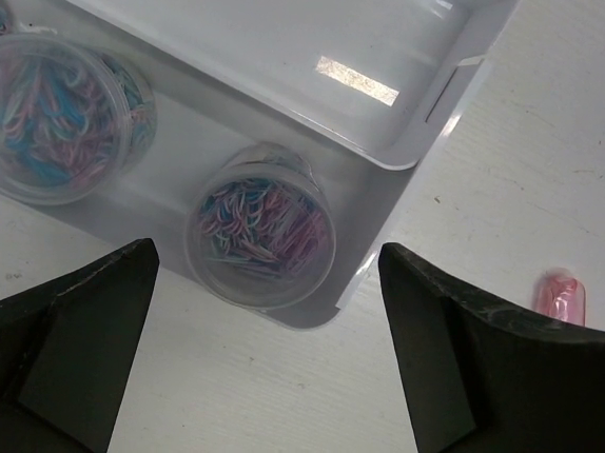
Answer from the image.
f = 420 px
Work out how far the white tray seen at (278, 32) is from the camera's viewpoint. Measure in inches.
7 in
How far is the small translucent pink plastic marker from the end effector fingertips? Measure in inches.
7 in
